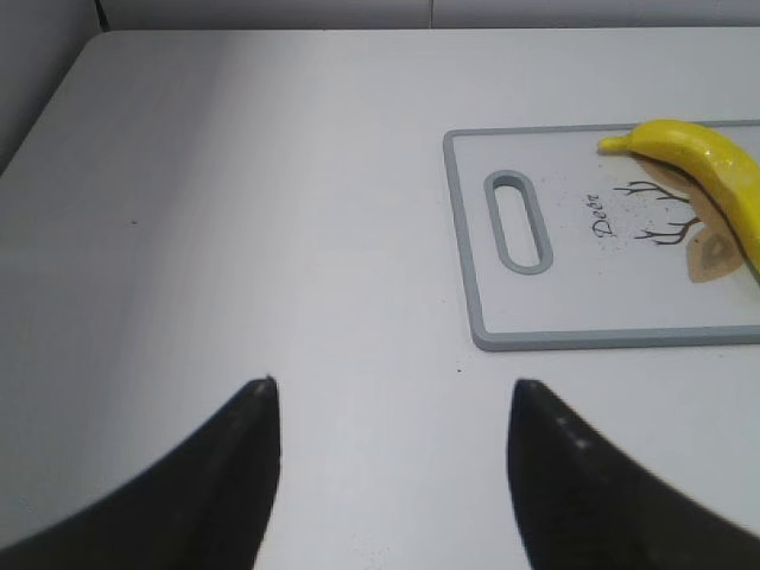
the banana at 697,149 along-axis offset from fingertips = 36.7 cm
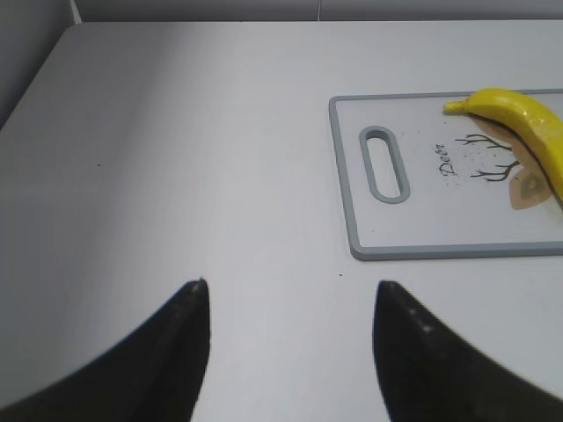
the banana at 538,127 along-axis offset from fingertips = 34.2 cm
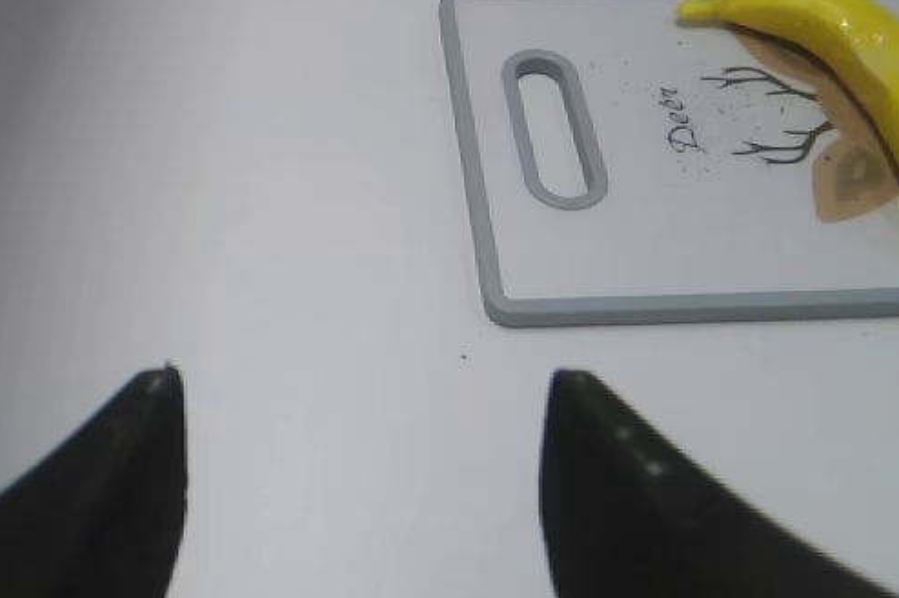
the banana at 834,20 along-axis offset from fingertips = 36.4 cm
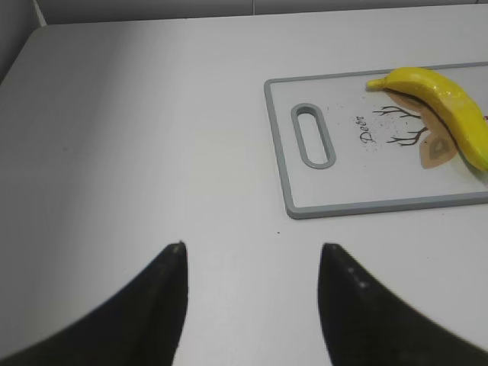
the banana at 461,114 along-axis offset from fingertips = 32.4 cm
